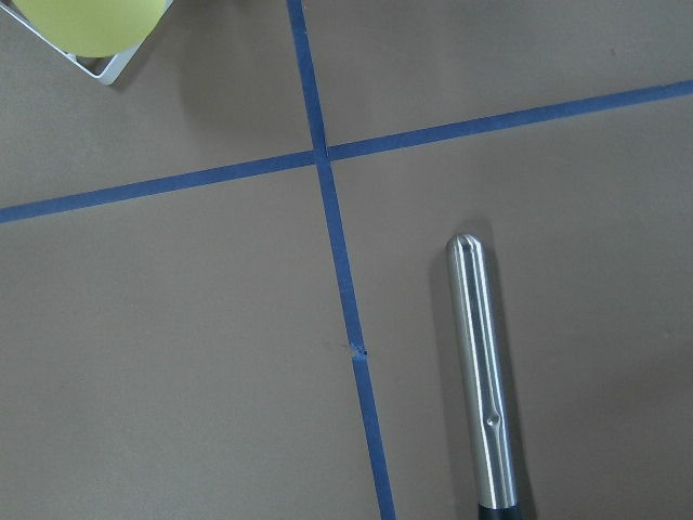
Calculate the distance from the surface at (123, 60) to the surface at (390, 288). (in centimeters) Reply in plain English. I'd say 23.8 centimetres.
Camera-to-surface at (420, 475) range? (in centimeters) Reply in plain English. The surface at (420, 475) sits about 34.1 centimetres away.
From where this photo was taken, how far away is the surface at (180, 323)? (in centimeters) Reply in plain English. I'd estimate 34.5 centimetres.
how far away is the surface at (209, 372) from the camera in this shot
(in centimeters) Reply in plain English. Estimated at 34.4 centimetres.
Given 60 centimetres, is the surface at (123, 60) nearer the camera than that? Write 1 for yes and 0 for no. 1
What's the camera depth reading for the surface at (29, 154)? (in centimeters) Reply in plain English. It's about 34.7 centimetres away.
What's the camera's distance to the surface at (390, 288)? (in centimeters) Reply in plain English. 34.1 centimetres, roughly.
What is the depth value of the surface at (662, 285)? (in centimeters) Reply in plain English. Maybe 33.7 centimetres.
